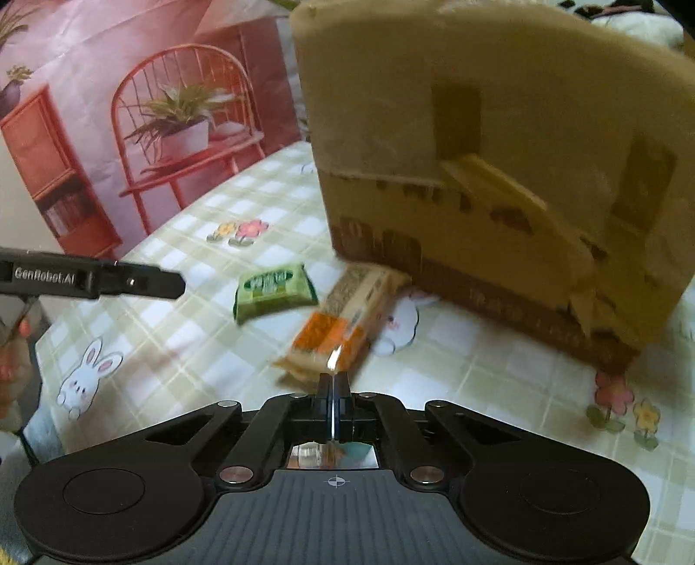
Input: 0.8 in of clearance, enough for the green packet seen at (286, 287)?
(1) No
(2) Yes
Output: 1
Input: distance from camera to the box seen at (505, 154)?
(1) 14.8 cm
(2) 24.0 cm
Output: 1
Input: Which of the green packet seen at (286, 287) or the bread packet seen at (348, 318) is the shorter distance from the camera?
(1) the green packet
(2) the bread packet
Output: 2
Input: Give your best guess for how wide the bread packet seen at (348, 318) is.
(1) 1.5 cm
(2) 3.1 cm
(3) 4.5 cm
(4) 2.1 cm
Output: 3
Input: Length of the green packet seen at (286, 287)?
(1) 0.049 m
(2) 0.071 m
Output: 2
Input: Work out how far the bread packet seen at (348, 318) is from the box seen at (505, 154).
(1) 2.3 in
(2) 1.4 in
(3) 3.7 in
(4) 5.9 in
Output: 4
